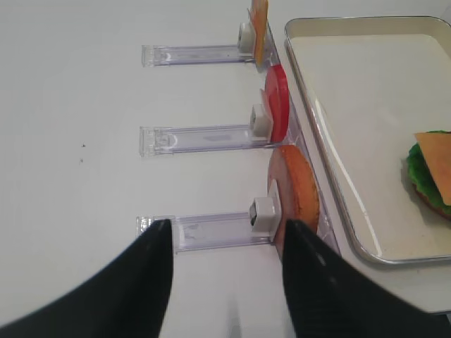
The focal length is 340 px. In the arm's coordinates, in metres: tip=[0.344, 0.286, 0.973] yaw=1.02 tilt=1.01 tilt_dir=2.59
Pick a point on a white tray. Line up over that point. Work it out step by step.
White tray: pixel (373, 74)
Where the gripper would land: (225, 335)
Gap right in the picture ~ 0.203 m
Gap up in the picture ~ 0.319 m
Picture right, in the arm's axes = (cos(yaw), sin(yaw)) = (cos(1.02), sin(1.02)) = (0.523, 0.852)
Picture up, in the arm's axes = (-sin(yaw), cos(yaw)) = (-0.852, 0.523)
Move = gap right * picture right + gap up * picture up = 0.203 * (0.523, 0.852) + 0.319 * (-0.852, 0.523) = (-0.166, 0.340) m
New position = tip + move = (0.344, 0.286) + (-0.166, 0.340) = (0.178, 0.626) m
Distance to move = sqrt((-0.166)**2 + 0.340**2) = 0.378 m
Lined up already (within 0.02 m)? 0.378 >= 0.02, so no
